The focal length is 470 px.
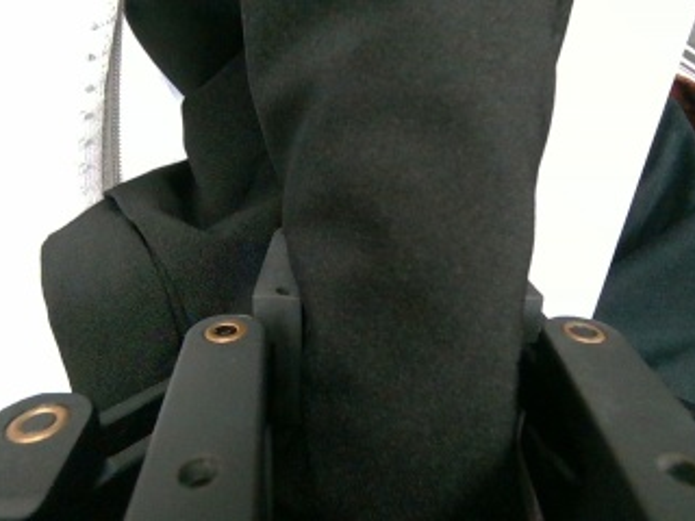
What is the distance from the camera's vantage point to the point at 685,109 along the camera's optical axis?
295 millimetres

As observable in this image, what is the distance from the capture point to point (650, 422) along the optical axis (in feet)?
0.18

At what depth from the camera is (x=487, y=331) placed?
0.07m

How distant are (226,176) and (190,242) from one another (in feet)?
0.08

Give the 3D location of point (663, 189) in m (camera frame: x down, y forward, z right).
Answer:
(-0.038, 0.251, 0.169)

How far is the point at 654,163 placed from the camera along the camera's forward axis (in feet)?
0.83

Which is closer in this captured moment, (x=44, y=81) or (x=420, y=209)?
(x=420, y=209)

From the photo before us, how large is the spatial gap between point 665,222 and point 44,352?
0.28m

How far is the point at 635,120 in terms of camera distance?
183mm

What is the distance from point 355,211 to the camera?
71 mm

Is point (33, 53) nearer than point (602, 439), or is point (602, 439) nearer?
point (602, 439)

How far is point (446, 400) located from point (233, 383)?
1.16 inches

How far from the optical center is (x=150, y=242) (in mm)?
108

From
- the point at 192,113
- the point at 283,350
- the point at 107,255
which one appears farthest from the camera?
the point at 192,113

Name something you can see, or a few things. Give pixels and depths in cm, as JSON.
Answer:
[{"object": "black cloth", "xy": [407, 250], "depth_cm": 6.8}]

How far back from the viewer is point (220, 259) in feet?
0.37

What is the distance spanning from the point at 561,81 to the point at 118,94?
0.512 ft

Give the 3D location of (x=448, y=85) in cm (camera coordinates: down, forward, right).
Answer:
(-2.6, 6.9, 1.5)
